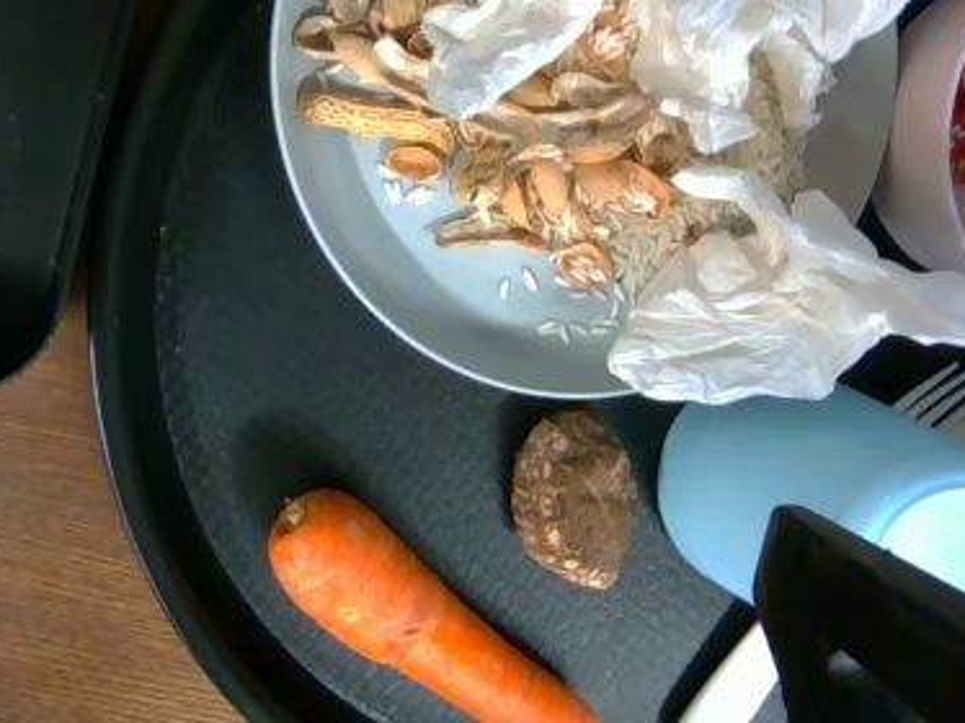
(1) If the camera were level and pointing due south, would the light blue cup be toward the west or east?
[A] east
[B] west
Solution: B
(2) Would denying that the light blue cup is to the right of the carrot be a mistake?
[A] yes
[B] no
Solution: A
